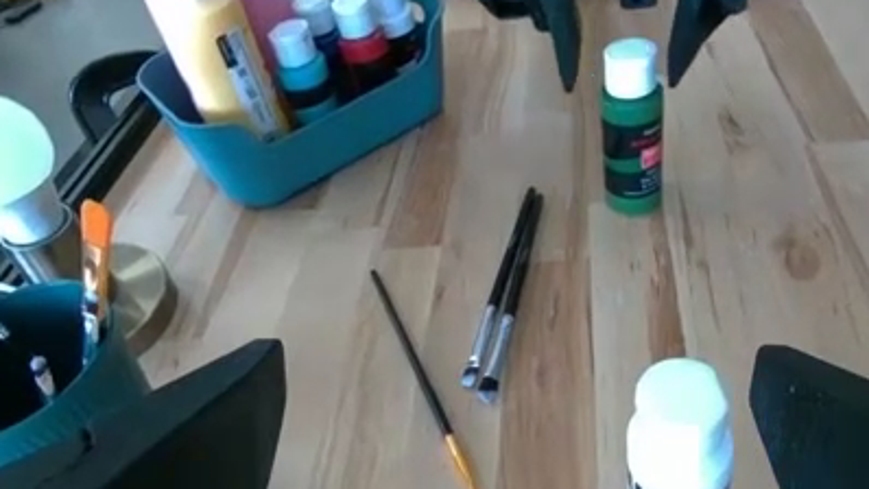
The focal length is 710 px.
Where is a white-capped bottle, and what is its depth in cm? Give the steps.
Pixel: (680, 424)
Edge pixels: (629, 469), (730, 469)
Apparent span = 730 − 629 = 101 px
True span ≈ 3.1 cm
Depth = focal length × true span ÷ apparent span = 710 × 3.1 ÷ 101 = 21.8 cm
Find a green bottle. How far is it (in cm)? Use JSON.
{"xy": [632, 97], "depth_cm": 36.7}
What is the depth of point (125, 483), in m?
0.066
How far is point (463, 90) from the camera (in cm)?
56.1
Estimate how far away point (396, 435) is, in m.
0.337
